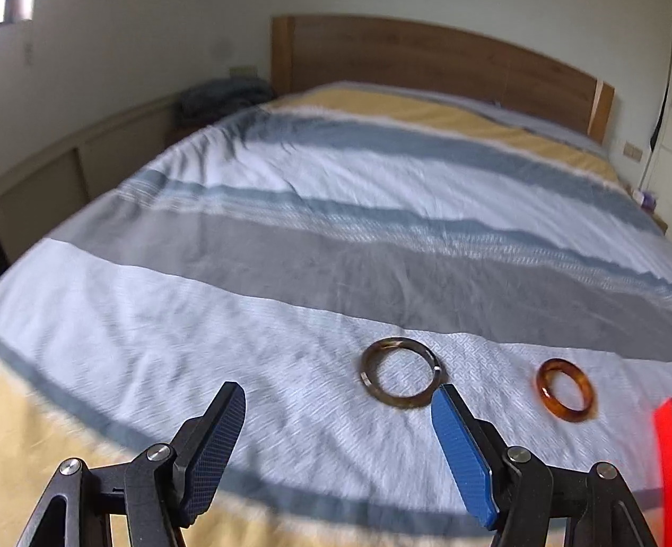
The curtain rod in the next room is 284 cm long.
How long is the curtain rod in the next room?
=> 284 cm
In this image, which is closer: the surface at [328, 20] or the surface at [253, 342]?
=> surface at [253, 342]
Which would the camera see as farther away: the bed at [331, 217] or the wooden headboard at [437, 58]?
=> wooden headboard
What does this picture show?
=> It shows an open gripper in front of a striped bed with two brownish rings lying on it.
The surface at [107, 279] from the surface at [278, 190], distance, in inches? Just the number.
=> 13.0
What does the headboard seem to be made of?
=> Wood
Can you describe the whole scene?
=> A bed with a striped cover in white, grey, blue and yellow fills most of a bedroom, with its headboard against the far wall. Two rings, one dark brown and one amber, lie on the near part of the cover. The two fingers of a gripper reach in from the bottom, and part of something red shows at the right edge.
